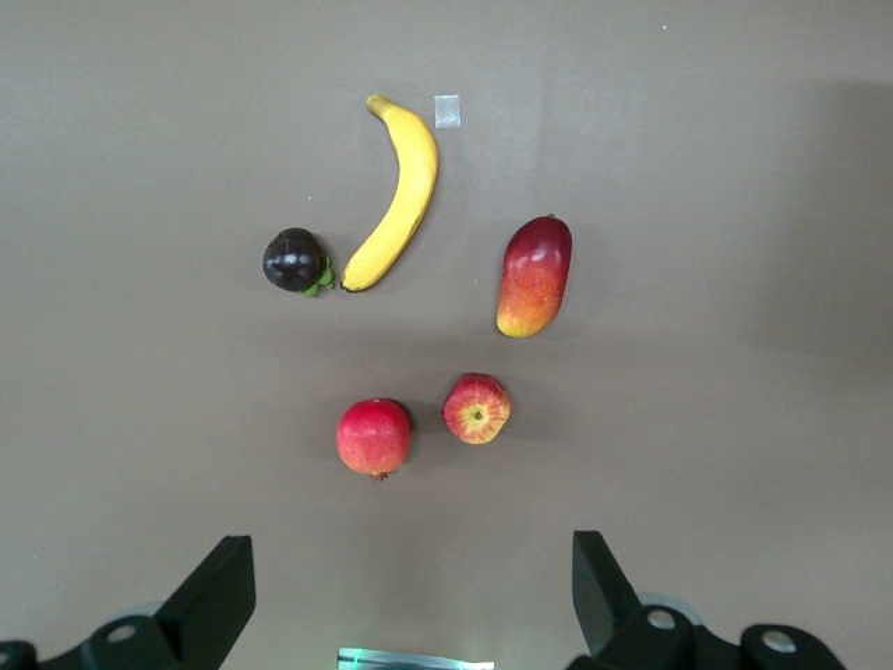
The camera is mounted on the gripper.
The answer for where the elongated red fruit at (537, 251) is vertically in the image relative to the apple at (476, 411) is up.
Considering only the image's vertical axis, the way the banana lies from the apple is up.
